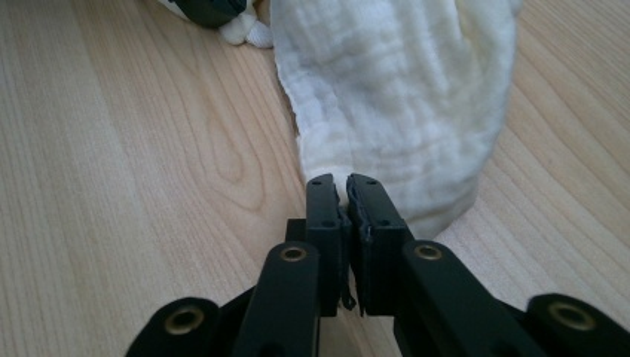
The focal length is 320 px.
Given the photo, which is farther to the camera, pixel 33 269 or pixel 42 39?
pixel 42 39

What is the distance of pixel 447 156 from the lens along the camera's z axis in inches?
4.15

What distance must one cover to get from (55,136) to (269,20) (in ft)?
0.32

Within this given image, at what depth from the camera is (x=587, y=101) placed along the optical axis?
0.13 m

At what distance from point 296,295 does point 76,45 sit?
0.16 meters

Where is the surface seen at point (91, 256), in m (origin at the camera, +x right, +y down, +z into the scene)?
(-0.076, 0.027, 0.109)

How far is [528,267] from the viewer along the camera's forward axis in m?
0.11

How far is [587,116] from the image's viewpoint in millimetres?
128

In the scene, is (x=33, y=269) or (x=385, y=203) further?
(x=33, y=269)

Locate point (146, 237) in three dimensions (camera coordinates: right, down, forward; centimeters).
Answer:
(-5.8, 2.0, 11.1)

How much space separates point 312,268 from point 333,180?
3.8cm

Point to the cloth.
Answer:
(401, 95)

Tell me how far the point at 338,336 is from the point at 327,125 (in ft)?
0.22

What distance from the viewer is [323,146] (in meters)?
0.10

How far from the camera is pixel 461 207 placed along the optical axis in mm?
106

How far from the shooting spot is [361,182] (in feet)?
0.30

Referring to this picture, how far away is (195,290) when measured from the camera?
10.5 cm

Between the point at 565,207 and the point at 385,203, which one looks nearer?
the point at 385,203
